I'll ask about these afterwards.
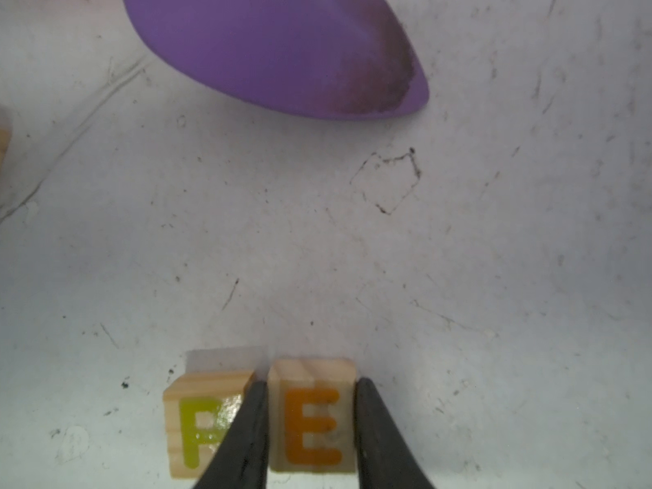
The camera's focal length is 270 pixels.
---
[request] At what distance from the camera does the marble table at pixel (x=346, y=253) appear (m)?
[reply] 0.105 m
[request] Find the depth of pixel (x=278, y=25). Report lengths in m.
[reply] 0.082 m
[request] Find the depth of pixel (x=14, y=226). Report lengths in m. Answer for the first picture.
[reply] 0.111 m
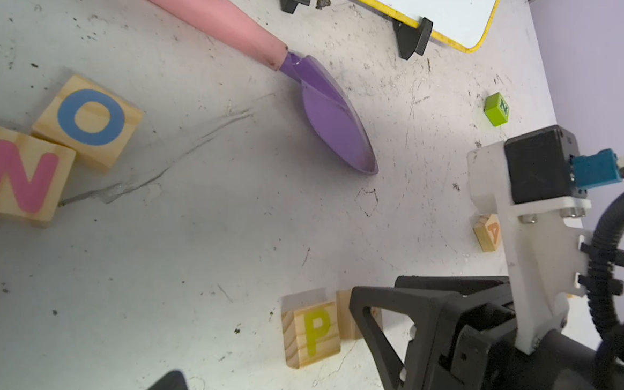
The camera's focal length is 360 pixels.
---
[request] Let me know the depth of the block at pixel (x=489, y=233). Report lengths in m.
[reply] 0.361 m
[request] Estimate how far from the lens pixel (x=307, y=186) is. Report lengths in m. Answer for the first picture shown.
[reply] 0.105 m
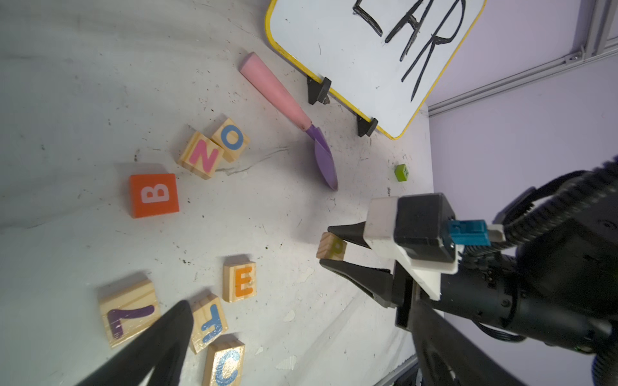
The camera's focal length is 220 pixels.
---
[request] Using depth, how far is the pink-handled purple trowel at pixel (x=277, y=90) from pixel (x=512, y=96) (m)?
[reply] 0.821 m
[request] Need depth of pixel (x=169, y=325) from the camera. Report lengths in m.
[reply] 0.078 m
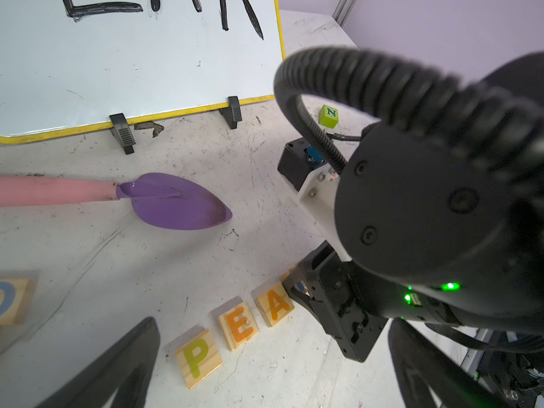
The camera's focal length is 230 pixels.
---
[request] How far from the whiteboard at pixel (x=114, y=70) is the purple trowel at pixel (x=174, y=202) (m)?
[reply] 0.145 m
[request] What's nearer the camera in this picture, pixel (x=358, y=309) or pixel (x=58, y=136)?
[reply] Pixel (x=358, y=309)
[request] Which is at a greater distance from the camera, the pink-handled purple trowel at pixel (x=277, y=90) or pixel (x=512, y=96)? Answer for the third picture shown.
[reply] Pixel (x=512, y=96)
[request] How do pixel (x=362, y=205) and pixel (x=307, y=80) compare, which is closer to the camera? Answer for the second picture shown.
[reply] Pixel (x=307, y=80)
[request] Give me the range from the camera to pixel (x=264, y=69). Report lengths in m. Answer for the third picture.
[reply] 0.243 m
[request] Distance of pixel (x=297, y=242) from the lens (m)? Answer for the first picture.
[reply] 0.105 m
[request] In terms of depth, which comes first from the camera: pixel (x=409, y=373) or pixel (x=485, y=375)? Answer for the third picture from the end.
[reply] Pixel (x=485, y=375)
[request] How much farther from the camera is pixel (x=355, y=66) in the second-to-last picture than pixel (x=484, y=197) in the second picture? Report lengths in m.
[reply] 0.171 m
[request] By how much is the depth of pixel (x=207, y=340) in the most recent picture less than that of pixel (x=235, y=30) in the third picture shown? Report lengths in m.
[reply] 0.055 m
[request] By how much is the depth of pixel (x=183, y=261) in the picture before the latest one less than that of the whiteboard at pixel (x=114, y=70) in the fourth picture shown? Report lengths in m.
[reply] 0.054 m
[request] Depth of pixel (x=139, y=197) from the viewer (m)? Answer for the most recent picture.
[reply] 0.218 m
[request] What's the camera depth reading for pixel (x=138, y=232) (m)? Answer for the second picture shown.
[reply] 0.190 m
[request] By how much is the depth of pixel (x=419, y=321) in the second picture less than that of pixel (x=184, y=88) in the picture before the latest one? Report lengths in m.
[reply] 0.036 m
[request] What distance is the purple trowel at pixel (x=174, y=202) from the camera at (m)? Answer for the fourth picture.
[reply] 0.231 m
